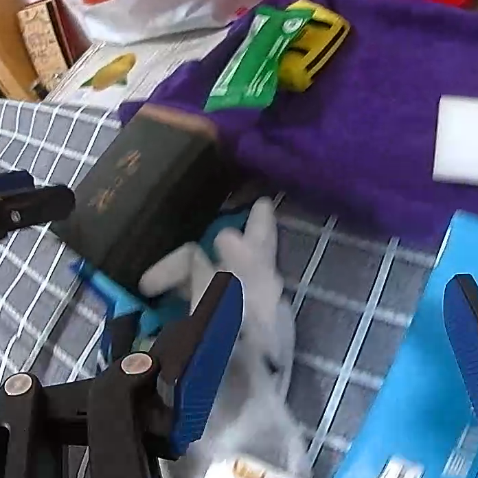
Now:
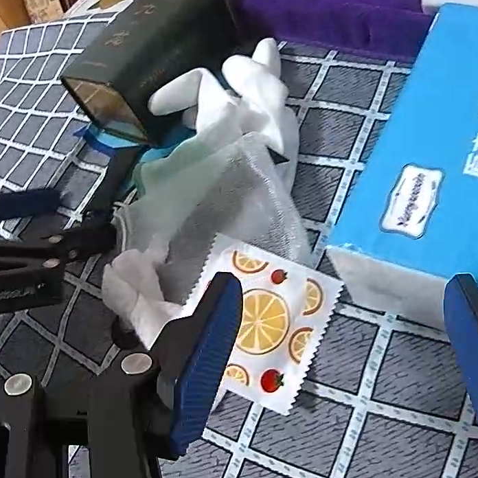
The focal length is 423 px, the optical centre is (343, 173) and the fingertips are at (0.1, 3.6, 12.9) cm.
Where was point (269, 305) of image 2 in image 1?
out of view
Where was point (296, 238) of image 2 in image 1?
[293, 452]
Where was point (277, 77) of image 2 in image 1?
[272, 266]
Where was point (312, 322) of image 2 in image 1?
out of view
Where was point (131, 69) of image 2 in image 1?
[118, 243]
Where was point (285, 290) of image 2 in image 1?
out of view
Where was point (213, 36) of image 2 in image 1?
[204, 190]
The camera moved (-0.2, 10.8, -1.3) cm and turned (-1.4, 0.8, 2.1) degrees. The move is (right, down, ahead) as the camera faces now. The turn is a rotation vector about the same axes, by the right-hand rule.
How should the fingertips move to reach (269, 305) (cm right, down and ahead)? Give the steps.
Match in image 1: out of view, so can't triangulate
Depth by eye ≈ 17.5 cm
Right of the camera ≈ -3.2 cm
Down from the camera ≈ 5.7 cm
From the fingertips = (right, down, depth) - fingertips = (-3.2, 5.7, 17.5) - (0.1, 3.6, 12.9) = (-3.3, 2.1, 4.6) cm
Between the fingers? no
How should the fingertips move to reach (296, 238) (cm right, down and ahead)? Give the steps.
Match in image 1: (293, 452)
Lens distortion: too large to triangulate
Depth by eye ≈ 19.4 cm
Right of the camera = (x - centre x) × depth / focal length = (296 - 343) × 19.4 / 423 = -2.2 cm
Down from the camera = (y - centre y) × depth / focal length = (238 - 173) × 19.4 / 423 = 3.0 cm
From the fingertips = (right, down, depth) - fingertips = (-2.2, 3.0, 19.4) - (0.1, 3.6, 12.9) = (-2.3, -0.6, 6.5) cm
Between the fingers? no
